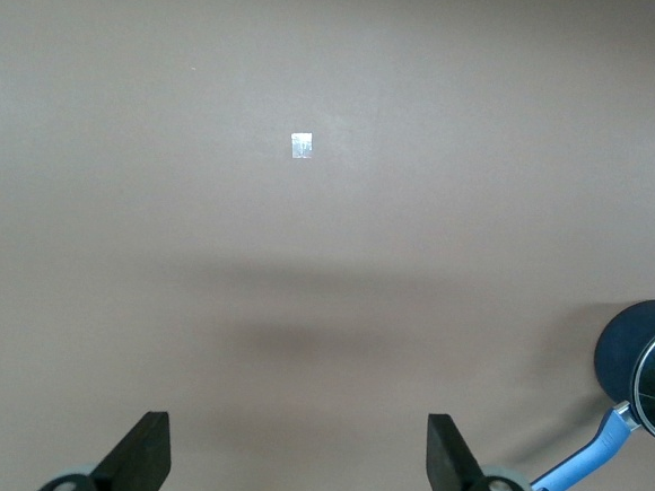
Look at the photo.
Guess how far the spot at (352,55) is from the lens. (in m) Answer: Around 0.531 m.
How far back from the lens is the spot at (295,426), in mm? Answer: The camera is 608 mm from the spot at (295,426).
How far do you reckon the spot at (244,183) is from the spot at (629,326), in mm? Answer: It comes to 521 mm.
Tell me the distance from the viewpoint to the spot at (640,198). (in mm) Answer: 558 mm or so.
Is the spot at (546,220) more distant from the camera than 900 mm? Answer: nope
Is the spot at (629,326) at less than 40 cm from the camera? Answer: nope
